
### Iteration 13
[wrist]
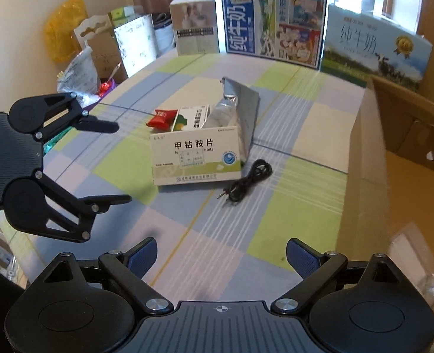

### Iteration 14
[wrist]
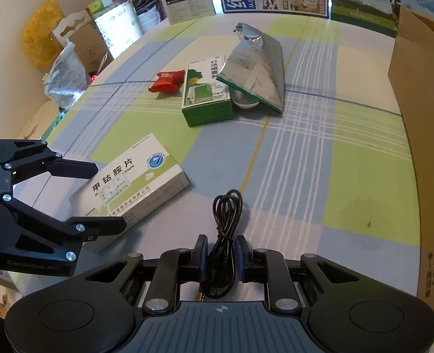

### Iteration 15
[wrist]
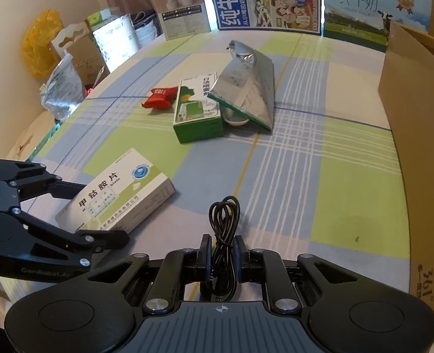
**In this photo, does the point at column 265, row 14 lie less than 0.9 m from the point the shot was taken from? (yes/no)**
yes

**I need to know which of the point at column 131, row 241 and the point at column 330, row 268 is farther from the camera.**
the point at column 131, row 241

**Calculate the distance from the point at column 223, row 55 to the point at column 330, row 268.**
approximately 0.446 m

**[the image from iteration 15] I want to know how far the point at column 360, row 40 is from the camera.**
approximately 0.378 m

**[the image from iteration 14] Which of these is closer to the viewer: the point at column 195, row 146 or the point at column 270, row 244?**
the point at column 270, row 244

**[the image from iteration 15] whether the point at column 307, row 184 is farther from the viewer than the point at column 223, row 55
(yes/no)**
no

